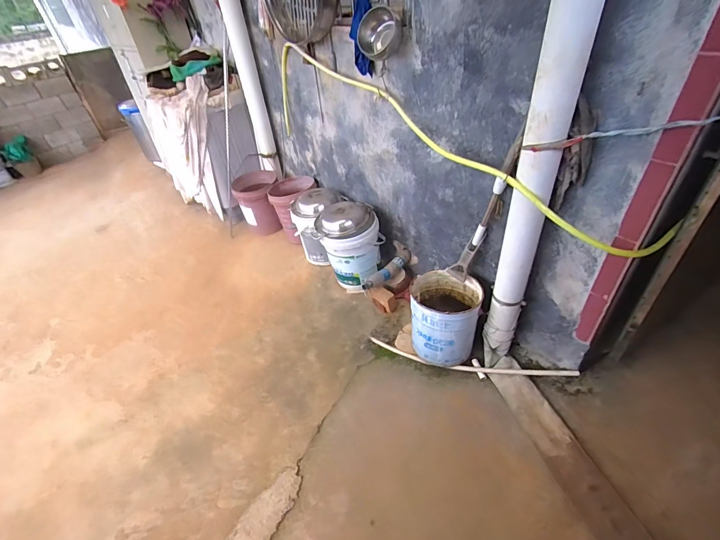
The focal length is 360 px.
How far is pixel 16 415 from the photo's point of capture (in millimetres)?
1733

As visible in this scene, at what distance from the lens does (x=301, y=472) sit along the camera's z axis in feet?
4.432

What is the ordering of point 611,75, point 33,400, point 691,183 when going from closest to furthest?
1. point 611,75
2. point 691,183
3. point 33,400

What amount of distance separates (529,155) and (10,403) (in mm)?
2566

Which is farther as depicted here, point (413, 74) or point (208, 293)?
point (208, 293)

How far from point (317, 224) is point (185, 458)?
46.85 inches

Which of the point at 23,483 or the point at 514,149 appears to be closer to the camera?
the point at 514,149

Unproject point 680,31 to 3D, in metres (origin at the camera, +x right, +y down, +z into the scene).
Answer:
(0.653, -0.486, 0.725)

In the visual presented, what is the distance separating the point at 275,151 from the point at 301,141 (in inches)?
12.03

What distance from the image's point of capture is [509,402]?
1469 mm

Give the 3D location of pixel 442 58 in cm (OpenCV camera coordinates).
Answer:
(28.0, -71.7, 120.7)

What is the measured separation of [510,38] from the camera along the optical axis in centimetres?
100.6

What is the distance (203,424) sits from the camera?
5.099 feet

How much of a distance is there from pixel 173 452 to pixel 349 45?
1871mm

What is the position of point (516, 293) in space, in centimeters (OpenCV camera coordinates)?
(61.0, 9.0, 139.1)

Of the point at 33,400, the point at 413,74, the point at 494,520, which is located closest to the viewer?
the point at 494,520

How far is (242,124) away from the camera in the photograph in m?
2.338

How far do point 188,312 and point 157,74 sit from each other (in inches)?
62.71

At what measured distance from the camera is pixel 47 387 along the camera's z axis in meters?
1.813

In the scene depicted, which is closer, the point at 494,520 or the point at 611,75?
the point at 611,75

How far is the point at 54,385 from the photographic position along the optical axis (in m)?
1.817

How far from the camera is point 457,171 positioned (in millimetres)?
1402

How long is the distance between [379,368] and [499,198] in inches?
35.60
